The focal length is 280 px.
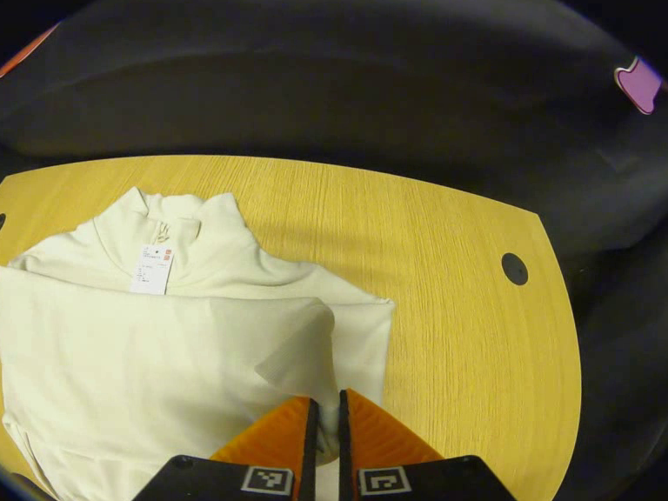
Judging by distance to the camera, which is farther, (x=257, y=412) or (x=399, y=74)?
(x=399, y=74)

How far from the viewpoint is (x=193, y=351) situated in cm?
18.3

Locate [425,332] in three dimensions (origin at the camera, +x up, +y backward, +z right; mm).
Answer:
(-85, -237, 86)

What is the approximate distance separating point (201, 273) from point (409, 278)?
19.7 centimetres

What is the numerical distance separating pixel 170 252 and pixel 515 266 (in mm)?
395

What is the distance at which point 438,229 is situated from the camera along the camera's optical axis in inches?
12.30

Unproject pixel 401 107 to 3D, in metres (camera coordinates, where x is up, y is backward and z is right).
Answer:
(0.182, -0.264, 0.073)

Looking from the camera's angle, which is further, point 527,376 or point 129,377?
point 527,376

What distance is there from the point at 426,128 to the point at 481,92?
0.09 m

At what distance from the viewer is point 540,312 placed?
27.4cm

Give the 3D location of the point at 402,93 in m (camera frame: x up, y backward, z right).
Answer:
(0.194, -0.248, 0.071)

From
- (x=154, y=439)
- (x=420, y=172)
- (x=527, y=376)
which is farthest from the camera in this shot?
(x=420, y=172)

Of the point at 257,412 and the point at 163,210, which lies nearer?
the point at 257,412

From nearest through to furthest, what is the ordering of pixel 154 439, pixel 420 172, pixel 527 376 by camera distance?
1. pixel 154 439
2. pixel 527 376
3. pixel 420 172

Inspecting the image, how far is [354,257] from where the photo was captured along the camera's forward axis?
0.27 m

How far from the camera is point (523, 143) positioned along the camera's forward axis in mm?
255

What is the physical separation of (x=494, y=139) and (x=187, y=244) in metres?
0.36

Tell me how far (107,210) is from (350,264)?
0.28 m

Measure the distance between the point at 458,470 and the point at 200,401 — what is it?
7.34 inches

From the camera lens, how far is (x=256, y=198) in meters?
0.29

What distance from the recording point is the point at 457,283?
275mm

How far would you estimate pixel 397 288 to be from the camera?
0.851ft

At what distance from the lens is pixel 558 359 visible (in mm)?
242
